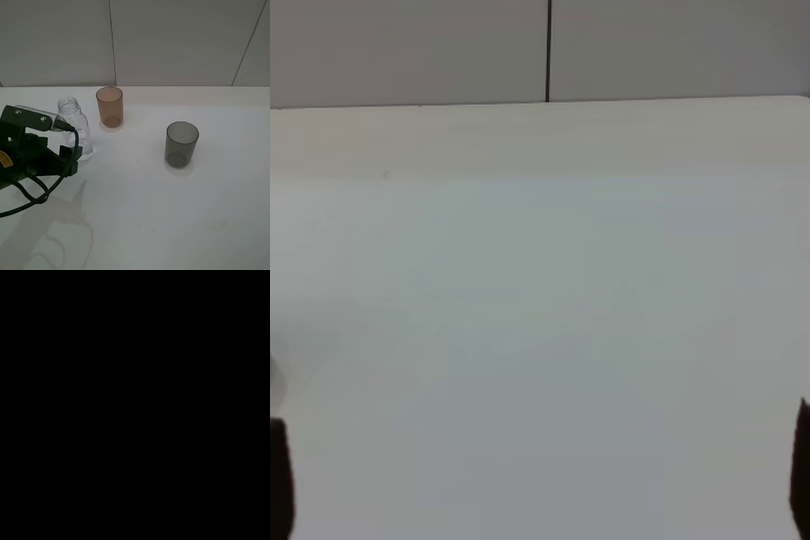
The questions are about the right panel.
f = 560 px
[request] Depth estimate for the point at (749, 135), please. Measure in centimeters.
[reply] 61.8
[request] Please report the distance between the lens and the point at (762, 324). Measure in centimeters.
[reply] 45.3
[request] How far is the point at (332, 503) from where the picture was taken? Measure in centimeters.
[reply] 35.3
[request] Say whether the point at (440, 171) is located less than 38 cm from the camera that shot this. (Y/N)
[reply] N
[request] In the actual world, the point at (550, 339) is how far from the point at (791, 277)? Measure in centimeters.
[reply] 21.5
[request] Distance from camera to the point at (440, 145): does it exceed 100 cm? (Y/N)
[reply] N
